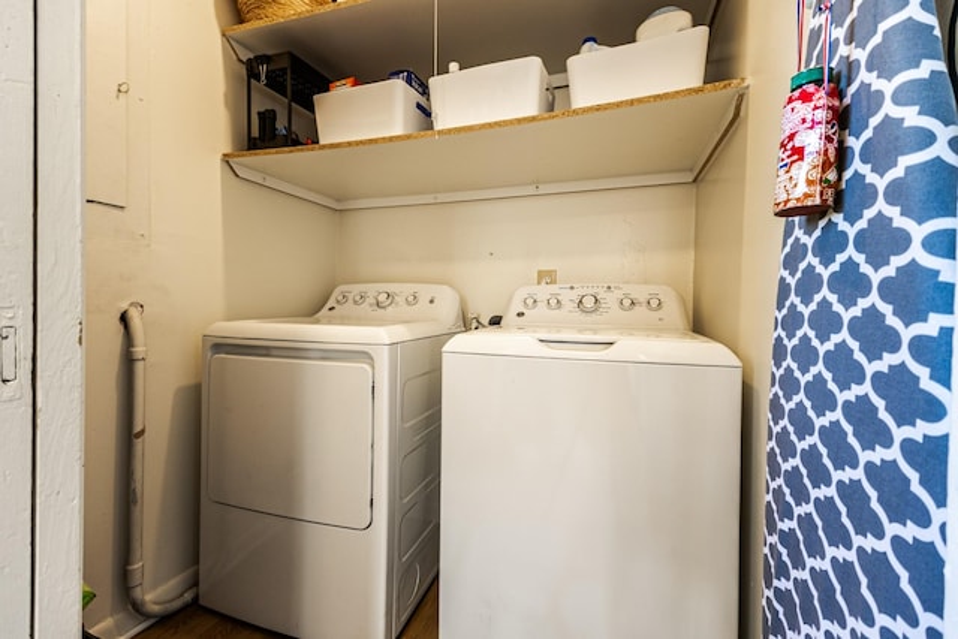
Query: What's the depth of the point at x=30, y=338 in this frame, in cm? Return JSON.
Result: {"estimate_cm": 54.6}
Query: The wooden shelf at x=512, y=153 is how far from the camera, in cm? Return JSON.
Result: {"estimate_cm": 140.3}
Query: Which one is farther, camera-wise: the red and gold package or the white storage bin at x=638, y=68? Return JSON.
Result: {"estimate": "white storage bin"}
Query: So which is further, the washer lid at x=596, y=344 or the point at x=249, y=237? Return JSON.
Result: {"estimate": "point at x=249, y=237"}
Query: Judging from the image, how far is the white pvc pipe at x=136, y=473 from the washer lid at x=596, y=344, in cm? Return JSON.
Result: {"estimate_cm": 124.1}
